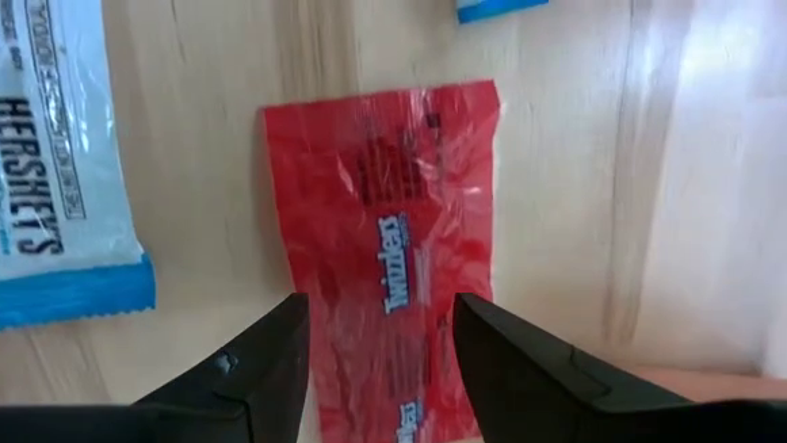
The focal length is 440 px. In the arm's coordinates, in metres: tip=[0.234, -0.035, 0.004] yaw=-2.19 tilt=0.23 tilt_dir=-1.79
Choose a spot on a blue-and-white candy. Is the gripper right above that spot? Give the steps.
Blue-and-white candy: at (37, 149)
Going straight down, the gripper lands at: (381, 299)
Error right in the image ≈ -0.071 m
Error up in the image ≈ 0.041 m
Image right, in the arm's axes = (cos(yaw), sin(yaw)) = (cos(-2.19), sin(-2.19)) = (-0.580, -0.814)
Image up, in the arm's axes = (-sin(yaw), cos(yaw)) = (0.814, -0.580)
Move = error right × image right + error up × image up = -0.071 × (-0.580, -0.814) + 0.041 × (0.814, -0.580) = (0.075, 0.034) m
Goal = tip + move = (0.234, -0.035) + (0.075, 0.034) = (0.309, -0.001) m
Length of the move = √(0.075² + 0.034²) = 0.082 m
Lined up (within 0.02 m)? 0.082 ≥ 0.02, so no
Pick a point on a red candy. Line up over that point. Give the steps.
Red candy: at (388, 258)
Going straight down, the gripper lands at: (381, 299)
Error right in the image ≈ 0.002 m
Error up in the image ≈ 0.011 m
Image right, in the arm's axes = (cos(yaw), sin(yaw)) = (cos(-2.19), sin(-2.19)) = (-0.580, -0.814)
Image up, in the arm's axes = (-sin(yaw), cos(yaw)) = (0.814, -0.580)
Move = error right × image right + error up × image up = 0.002 × (-0.580, -0.814) + 0.011 × (0.814, -0.580) = (0.008, -0.008) m
Goal = tip + move = (0.234, -0.035) + (0.008, -0.008) = (0.242, -0.043) m
Length of the move = √(0.008² + (-0.008)²) = 0.011 m
Lined up before the move (within 0.02 m)? 0.011 < 0.02, so yes
